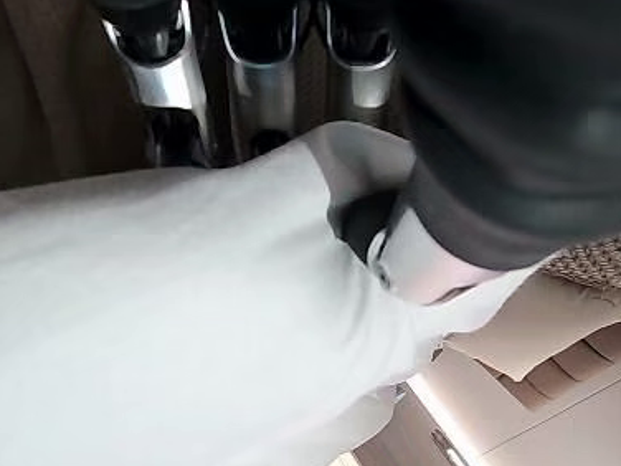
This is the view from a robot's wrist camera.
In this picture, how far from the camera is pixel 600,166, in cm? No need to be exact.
roughly 7 cm

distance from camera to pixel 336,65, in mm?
roughly 133 mm

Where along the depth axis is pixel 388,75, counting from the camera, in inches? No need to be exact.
roughly 5 in

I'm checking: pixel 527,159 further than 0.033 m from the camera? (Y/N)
Y

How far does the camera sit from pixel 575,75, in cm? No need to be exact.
roughly 7 cm

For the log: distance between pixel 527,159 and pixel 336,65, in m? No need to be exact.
roughly 0.07 m

